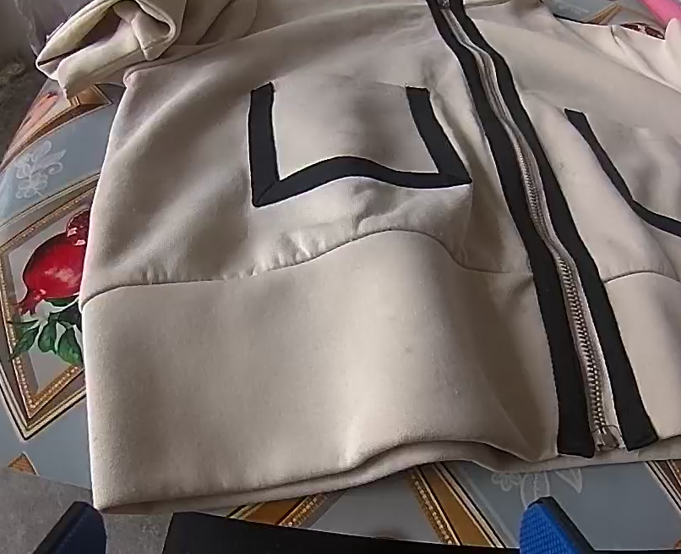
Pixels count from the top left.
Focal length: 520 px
Operator: Distance of the cream jacket located at (395, 266) relative to the surface at (275, 334)?
Robot: Roughly 60 mm.
Operator: Report the depth value at the cream jacket located at (395, 266).
Robot: Roughly 226 mm.
Operator: Tell me how far it is between the surface at (89, 324) and the surface at (35, 391).
Robot: Roughly 40 mm.
Operator: What's the depth to the surface at (509, 148)?
Robot: Roughly 308 mm.
Operator: From the camera, how far is the surface at (89, 324)?
Robot: Roughly 203 mm.
Operator: From the camera's point of view, is the surface at (35, 391) more than 300 mm away?
Robot: No.
Operator: Not the pixel distance, the real one: how far is the surface at (509, 148) from the surface at (538, 139)?
Robot: Roughly 31 mm.
